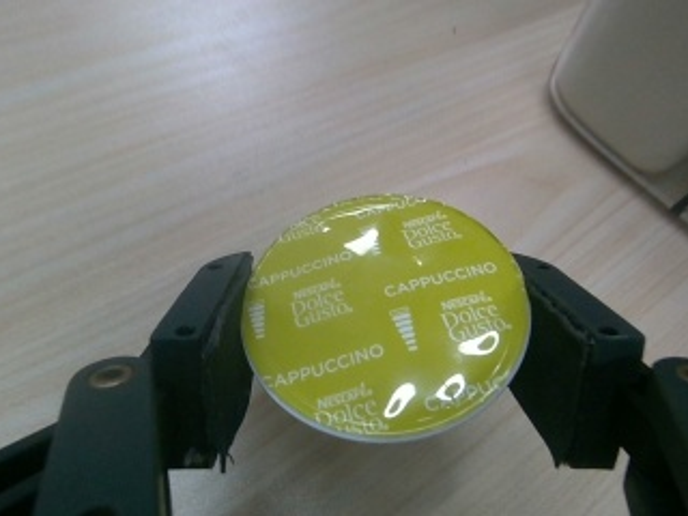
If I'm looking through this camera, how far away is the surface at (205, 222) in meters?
About 0.153 m.

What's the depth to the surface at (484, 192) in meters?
It's 0.173 m away.

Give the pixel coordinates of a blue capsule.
There isn't a blue capsule in this view.

